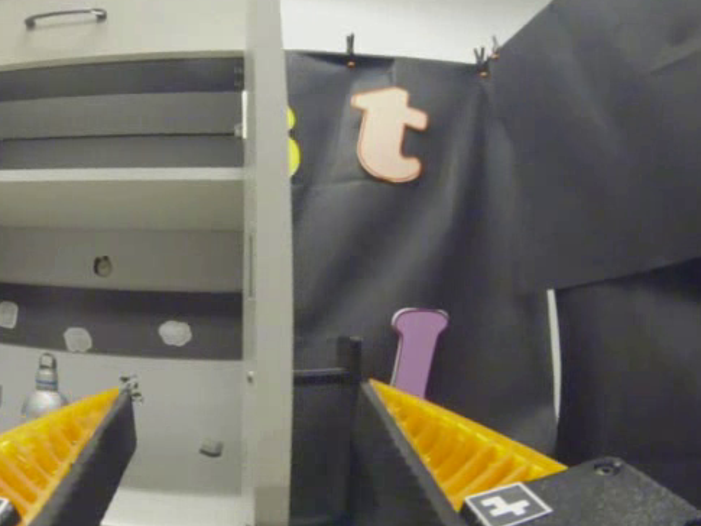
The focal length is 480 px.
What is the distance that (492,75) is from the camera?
44.20 inches

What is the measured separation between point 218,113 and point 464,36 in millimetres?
1214

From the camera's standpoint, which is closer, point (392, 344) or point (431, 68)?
point (392, 344)

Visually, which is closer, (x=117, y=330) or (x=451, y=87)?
(x=117, y=330)

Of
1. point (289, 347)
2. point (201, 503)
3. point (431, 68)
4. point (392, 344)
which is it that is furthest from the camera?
point (431, 68)

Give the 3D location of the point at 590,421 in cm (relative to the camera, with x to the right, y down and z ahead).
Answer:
(51.9, 37.8, 82.6)

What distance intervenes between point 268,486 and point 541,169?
983 millimetres

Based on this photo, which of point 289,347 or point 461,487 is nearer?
point 461,487

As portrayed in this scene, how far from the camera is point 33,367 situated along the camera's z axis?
0.62 m

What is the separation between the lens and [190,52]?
18.12 inches

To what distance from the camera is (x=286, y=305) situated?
18.8 centimetres

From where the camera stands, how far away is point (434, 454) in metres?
0.11

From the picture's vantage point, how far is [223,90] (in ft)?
1.82

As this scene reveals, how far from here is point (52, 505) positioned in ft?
0.23

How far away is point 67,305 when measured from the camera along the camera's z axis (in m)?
0.65

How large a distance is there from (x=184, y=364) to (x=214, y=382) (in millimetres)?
57

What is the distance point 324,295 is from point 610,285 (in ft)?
1.97

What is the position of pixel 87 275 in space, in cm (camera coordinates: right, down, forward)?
(-41.9, 3.2, 66.0)

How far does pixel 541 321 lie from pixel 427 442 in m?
1.03

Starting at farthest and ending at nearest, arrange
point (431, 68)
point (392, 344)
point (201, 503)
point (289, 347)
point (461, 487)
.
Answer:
point (431, 68)
point (392, 344)
point (201, 503)
point (289, 347)
point (461, 487)

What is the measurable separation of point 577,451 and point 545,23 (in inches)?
41.74

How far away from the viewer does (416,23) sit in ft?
4.61

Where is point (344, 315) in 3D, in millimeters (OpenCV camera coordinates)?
(-9, 129, 992)
